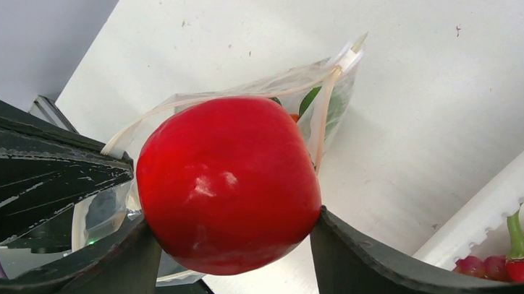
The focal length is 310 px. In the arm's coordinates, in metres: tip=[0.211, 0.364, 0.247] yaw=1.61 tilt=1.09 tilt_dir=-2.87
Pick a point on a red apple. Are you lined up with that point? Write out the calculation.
Red apple: at (229, 185)
Going straight down, the gripper lands at: (237, 213)
Gap right in the image ≈ 0.017 m (as if seen from straight overhead; perspective puts the point's pixel left of the landing spot)
Gap up in the image ≈ 0.007 m
Image right, in the arm's axes = (cos(yaw), sin(yaw)) = (cos(1.61), sin(1.61)) = (-0.039, 0.999)
Image up, in the arm's axes = (-sin(yaw), cos(yaw)) = (-0.999, -0.039)
Move = gap right * image right + gap up * image up = 0.017 * (-0.039, 0.999) + 0.007 * (-0.999, -0.039) = (-0.008, 0.017) m
Target = tip + move = (0.211, 0.364) + (-0.008, 0.017) = (0.203, 0.381) m
Length of the move = sqrt((-0.008)^2 + 0.017^2) = 0.019 m
Lined up (within 0.02 m)? 0.019 < 0.02, so yes
